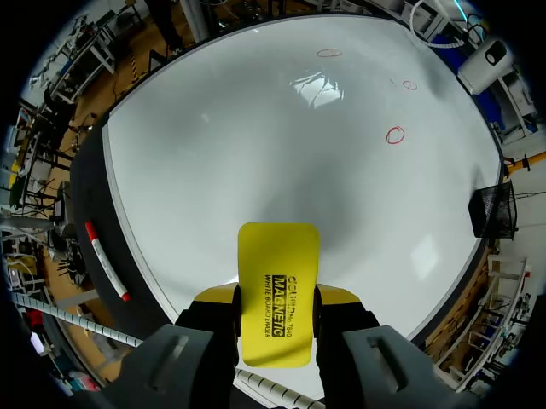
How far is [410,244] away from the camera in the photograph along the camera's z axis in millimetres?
170

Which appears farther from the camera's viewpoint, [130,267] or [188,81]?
[188,81]

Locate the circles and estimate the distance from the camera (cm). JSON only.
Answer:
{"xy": [394, 135], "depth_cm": 18.3}

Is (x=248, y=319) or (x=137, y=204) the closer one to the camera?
(x=248, y=319)

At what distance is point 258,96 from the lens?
185 mm

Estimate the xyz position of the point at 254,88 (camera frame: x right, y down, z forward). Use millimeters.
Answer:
(-28, -149, 186)

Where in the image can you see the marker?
[104, 262]

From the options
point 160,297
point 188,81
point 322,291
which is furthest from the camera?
point 188,81

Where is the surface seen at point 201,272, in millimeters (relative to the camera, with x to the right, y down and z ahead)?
(-78, 66, 165)

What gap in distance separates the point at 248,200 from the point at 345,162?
108mm

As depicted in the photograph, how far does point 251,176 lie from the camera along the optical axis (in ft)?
0.573

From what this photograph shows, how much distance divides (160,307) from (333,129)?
29.1 centimetres

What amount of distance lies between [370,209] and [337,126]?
0.099m

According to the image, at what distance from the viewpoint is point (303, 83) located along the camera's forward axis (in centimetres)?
18.8

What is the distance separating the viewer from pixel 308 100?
0.185 meters

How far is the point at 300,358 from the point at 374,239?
13.8 cm

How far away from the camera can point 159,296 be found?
16.1cm

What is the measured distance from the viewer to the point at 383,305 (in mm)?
163

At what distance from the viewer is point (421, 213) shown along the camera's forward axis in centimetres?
17.4

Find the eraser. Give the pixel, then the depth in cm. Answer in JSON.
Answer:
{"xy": [277, 294], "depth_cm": 9.1}
